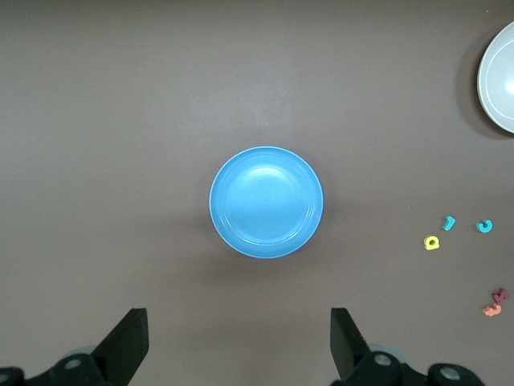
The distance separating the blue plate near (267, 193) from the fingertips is 40.2 centimetres.
